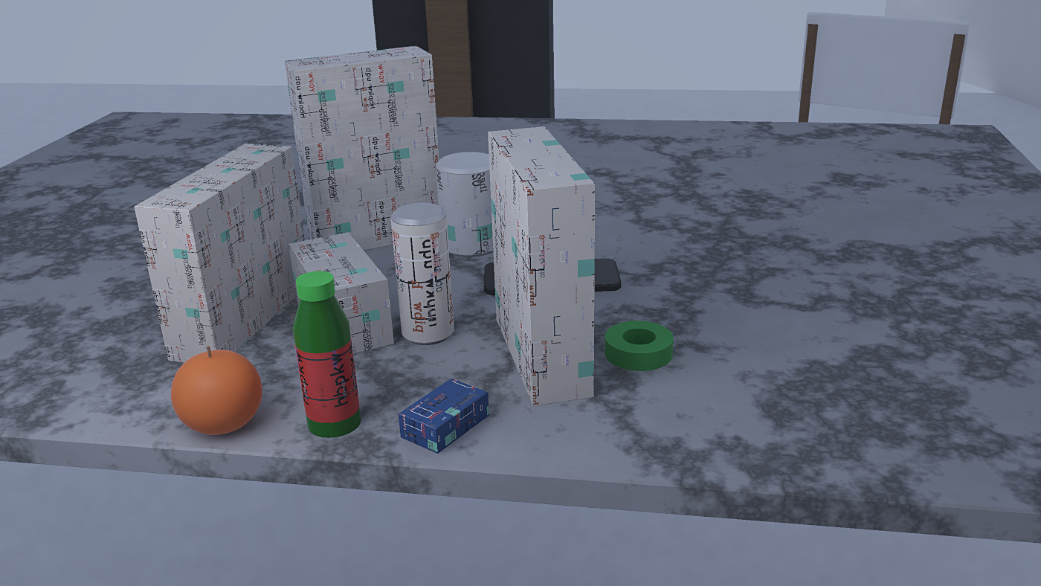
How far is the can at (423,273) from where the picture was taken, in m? 0.90
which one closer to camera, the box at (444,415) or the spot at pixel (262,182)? box at (444,415)
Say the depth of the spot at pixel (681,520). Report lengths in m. 2.01
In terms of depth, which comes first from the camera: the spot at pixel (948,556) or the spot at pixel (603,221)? spot at pixel (603,221)
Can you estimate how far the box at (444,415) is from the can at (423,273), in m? 0.17
